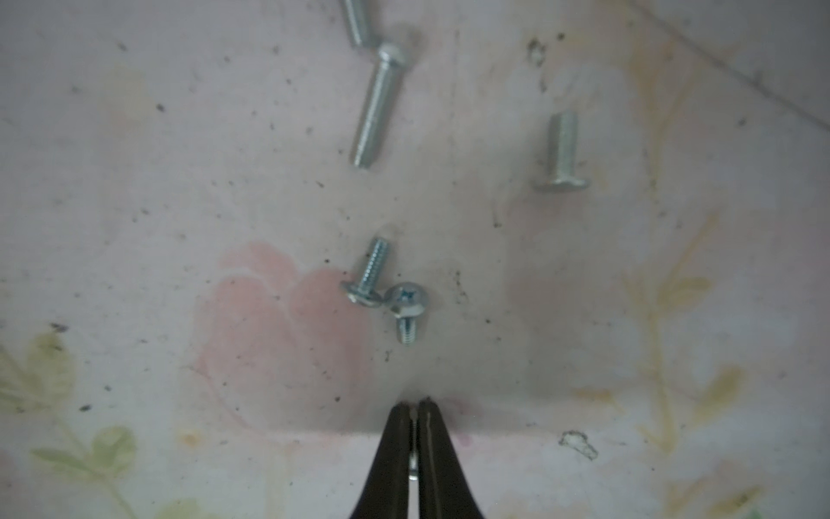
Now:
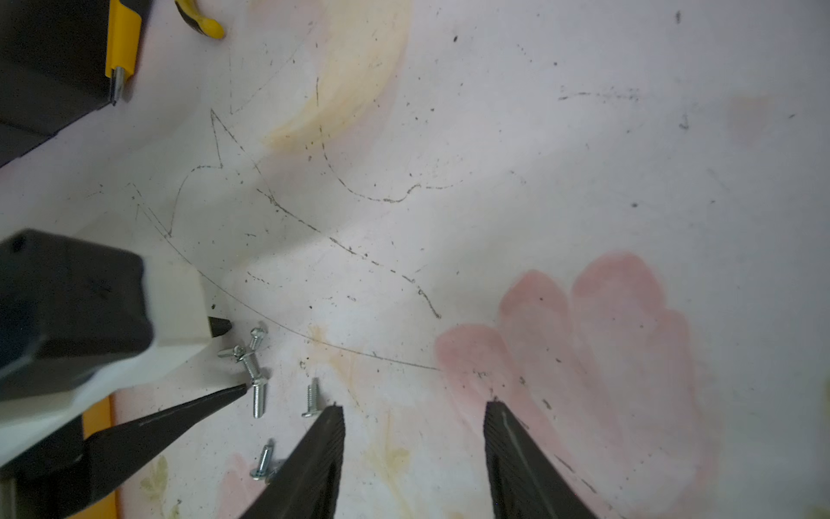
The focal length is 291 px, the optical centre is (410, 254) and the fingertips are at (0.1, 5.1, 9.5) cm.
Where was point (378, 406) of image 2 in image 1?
[695, 197]
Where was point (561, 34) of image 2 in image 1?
out of view
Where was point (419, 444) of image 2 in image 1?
[736, 277]
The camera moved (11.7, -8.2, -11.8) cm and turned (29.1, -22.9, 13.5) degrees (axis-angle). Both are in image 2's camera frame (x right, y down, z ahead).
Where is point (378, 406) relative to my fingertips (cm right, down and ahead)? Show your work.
In image 1: (695, 197)
Lens distortion: small
Without the rotation = (695, 197) rotated by (-29.1, 22.9, -13.5) degrees = (1037, 229)
Parallax in x = 1037 - 378 = 659 px
Pixels from centre = 1037 - 410 = 627 px
Depth = (focal length × move right - pixels from centre × move ahead) / parallax = (291 × 11.7 - 627 × (-11.8)) / 659 = (3404.7 - (-7398.6)) / 659 = 10803.3 / 659 = 16.4 cm
Right of the camera ≈ -1.8 cm
Down from the camera ≈ 8.0 cm
Offset = (right, down, depth) - fingertips = (-1.8, 8.0, 16.4) - (0.1, 5.1, 9.5) = (-1.9, 2.9, 6.9) cm
Between the fingers? no
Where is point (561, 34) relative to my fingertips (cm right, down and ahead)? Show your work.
In image 1: out of view, so can't triangulate
Estimated depth ≈ 14.3 cm
Right of the camera ≈ 7.4 cm
Down from the camera ≈ -10.1 cm
Offset = (right, down, depth) - fingertips = (7.4, -10.1, 14.3) - (0.1, 5.1, 9.5) = (7.3, -15.2, 4.8) cm
Between the fingers? no
